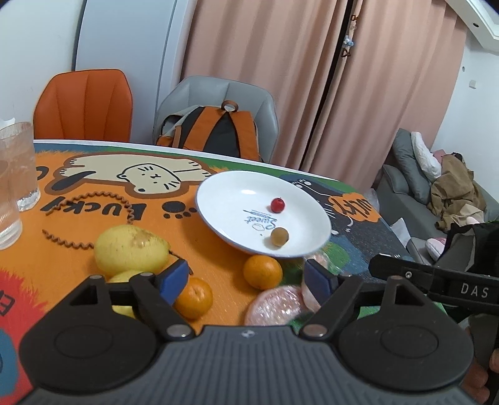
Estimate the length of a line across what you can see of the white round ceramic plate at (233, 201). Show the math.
True span: about 20.1 cm
Opposite edges: (196, 199), (331, 229)
Span in pixels = sqrt((331 - 196)^2 + (229 - 199)^2) = 138 px
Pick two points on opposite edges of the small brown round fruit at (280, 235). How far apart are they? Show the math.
True span: about 2.6 cm
Opposite edges: (272, 243), (286, 230)
Span in pixels = sqrt((286 - 272)^2 + (243 - 230)^2) = 19 px
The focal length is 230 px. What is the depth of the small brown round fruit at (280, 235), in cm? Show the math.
Distance = focal length * true span / span in pixels = 230 * 2.6 / 19 = 31.5 cm
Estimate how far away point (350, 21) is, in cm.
113.3
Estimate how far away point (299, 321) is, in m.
0.23
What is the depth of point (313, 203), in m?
0.39
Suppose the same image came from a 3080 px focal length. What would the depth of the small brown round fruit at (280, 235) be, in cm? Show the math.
Distance = focal length * true span / span in pixels = 3080 * 2.6 / 19 = 421.5 cm
